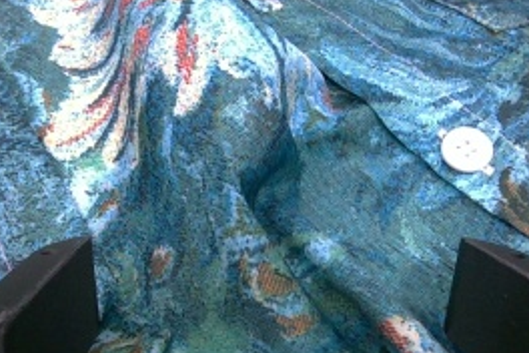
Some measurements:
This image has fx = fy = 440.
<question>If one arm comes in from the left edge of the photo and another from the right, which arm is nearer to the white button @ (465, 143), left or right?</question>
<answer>right</answer>
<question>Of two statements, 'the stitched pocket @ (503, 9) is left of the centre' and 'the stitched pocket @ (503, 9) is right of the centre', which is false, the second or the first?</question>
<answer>the first</answer>
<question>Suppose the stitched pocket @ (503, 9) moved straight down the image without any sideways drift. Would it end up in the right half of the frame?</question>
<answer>yes</answer>
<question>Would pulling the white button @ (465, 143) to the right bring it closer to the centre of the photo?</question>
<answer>no</answer>
